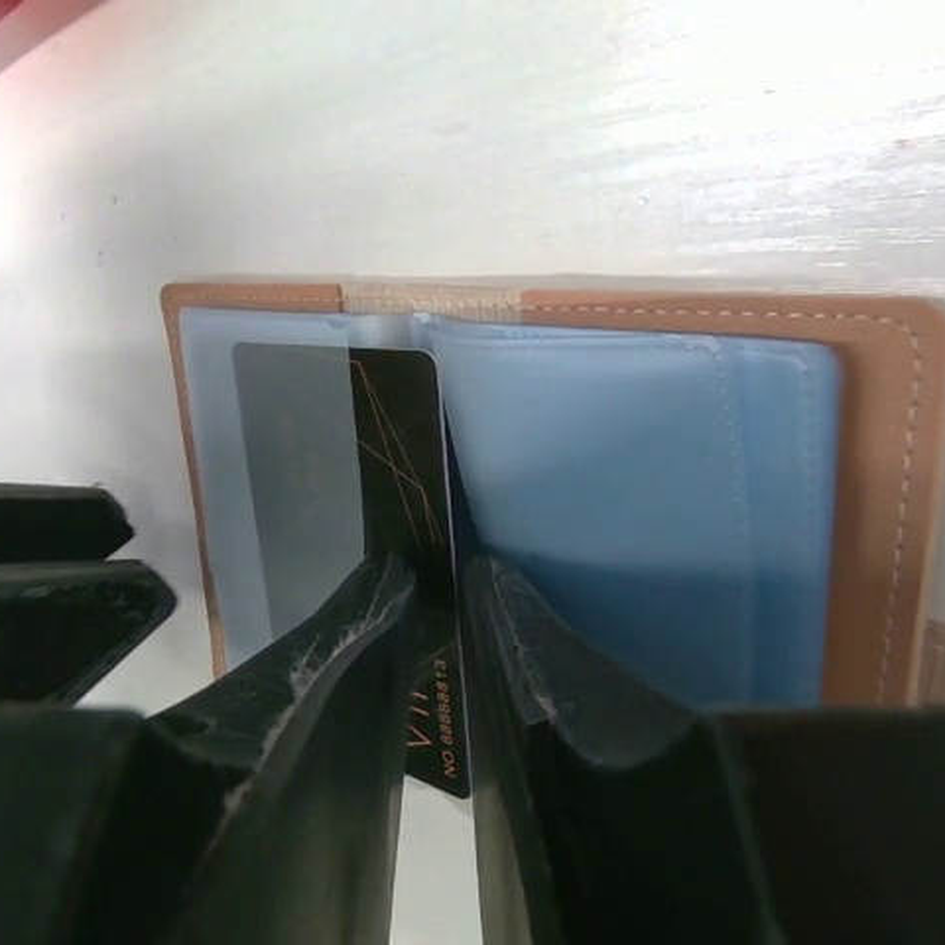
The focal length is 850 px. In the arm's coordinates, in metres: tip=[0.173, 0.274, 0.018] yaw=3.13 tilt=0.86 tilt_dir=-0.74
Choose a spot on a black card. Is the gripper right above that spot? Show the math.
Black card: at (398, 443)
Going straight down, the gripper lands at: (444, 570)
Offset right in the picture ≈ -0.011 m
Offset up in the picture ≈ 0.021 m
Picture right, in the arm's axes = (cos(yaw), sin(yaw)) = (cos(3.13), sin(3.13)) = (-1.000, 0.012)
Picture up, in the arm's axes = (-sin(yaw), cos(yaw)) = (-0.012, -1.000)
Move = offset right × picture right + offset up × picture up = -0.011 × (-1.000, 0.012) + 0.021 × (-0.012, -1.000) = (0.011, -0.021) m
New position = tip + move = (0.173, 0.274) + (0.011, -0.021) = (0.184, 0.253) m
Length of the move = √(0.011² + (-0.021)²) = 0.024 m
Lined up (within 0.02 m)? 0.024 ≥ 0.02, so no
